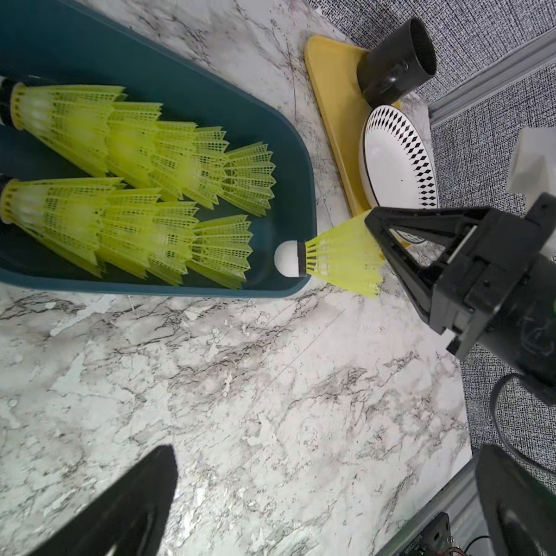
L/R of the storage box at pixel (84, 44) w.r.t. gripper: Left
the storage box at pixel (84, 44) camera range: 20.4cm
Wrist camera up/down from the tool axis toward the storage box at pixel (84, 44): Up
